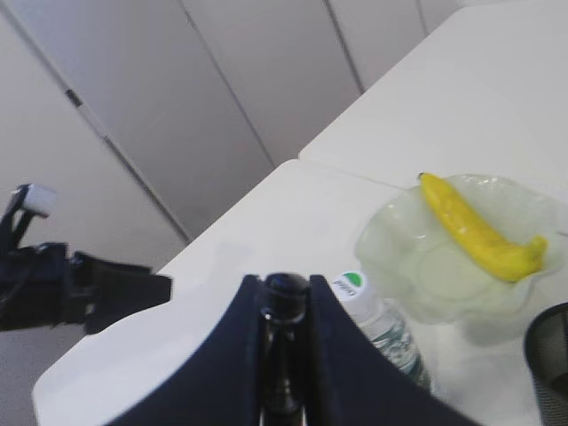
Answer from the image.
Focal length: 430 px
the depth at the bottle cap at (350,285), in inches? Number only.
13.5

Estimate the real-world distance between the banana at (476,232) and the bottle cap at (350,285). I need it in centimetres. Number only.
24.1

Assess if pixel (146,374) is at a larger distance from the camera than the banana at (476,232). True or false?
true

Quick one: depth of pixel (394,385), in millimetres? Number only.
69

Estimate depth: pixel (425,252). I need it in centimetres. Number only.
56.9

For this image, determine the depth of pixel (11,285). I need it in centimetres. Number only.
37.5

